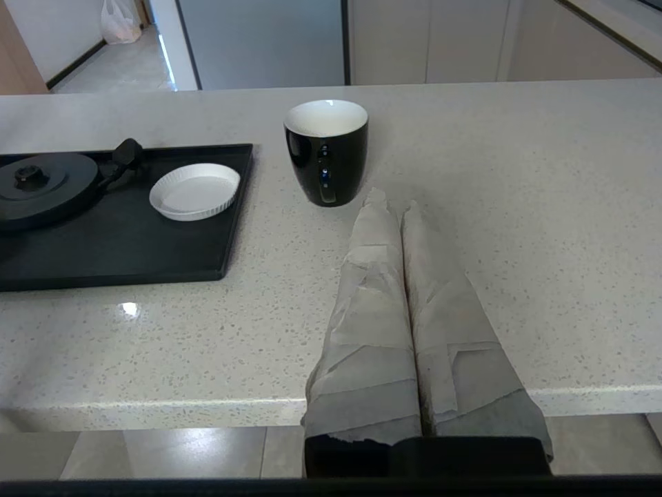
### Does the camera see the point at (381, 56) from a shorter distance than the point at (653, 384)? Answer yes or no.
No.

### Would the point at (3, 303) be more than 920 mm from the camera in this shot? Answer yes or no.
No.

### Need depth of the point at (280, 372) from the camera. Reply in plain English.
I'd say 355 mm.

### distance from camera to the point at (261, 310)? Reply in plain English.
It's about 398 mm away.

### Which has the larger depth value, the point at (73, 241) or the point at (276, 438)? Reply in plain English.
The point at (276, 438) is farther.

